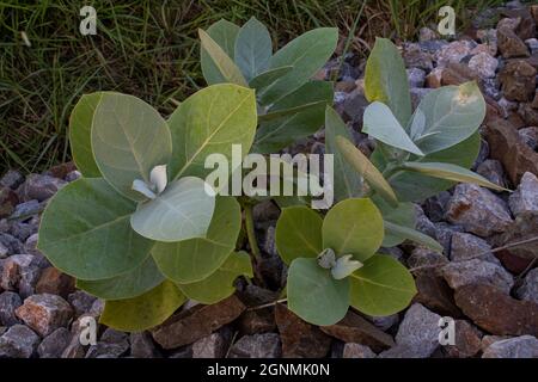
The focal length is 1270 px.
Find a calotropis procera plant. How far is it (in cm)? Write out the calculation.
Pixel: (151, 203)
Endpoints: (115, 327), (199, 91)
Apparent span = √((199 - 115)² + (327 - 91)²) = 251 px
Real span ≈ 33.2 cm
Distance from the camera = focal length · real span / apparent span = 1270 · 33.2 / 251 = 168.0 cm
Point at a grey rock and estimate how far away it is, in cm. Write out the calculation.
Pixel: (477, 275)
Endpoints: (441, 270), (513, 278)
Apparent span = √((513 - 441)² + (278 - 270)²) = 72 px
Real span ≈ 10.9 cm
Distance from the camera = focal length · real span / apparent span = 1270 · 10.9 / 72 = 192.3 cm
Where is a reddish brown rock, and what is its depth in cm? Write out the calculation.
Pixel: (196, 322)
Endpoints: (154, 339), (243, 305)
Apparent span = √((243 - 154)² + (339 - 305)²) = 95 px
Real span ≈ 14.1 cm
Distance from the camera = focal length · real span / apparent span = 1270 · 14.1 / 95 = 188.5 cm
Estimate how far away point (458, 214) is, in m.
2.074
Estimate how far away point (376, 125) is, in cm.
161.6
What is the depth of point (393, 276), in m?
1.727
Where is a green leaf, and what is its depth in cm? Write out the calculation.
Pixel: (91, 232)
Endpoints: (49, 202), (139, 265)
Apparent span = √((139 - 49)² + (265 - 202)²) = 110 px
Real span ≈ 14.4 cm
Distance from the camera = focal length · real span / apparent span = 1270 · 14.4 / 110 = 166.3 cm
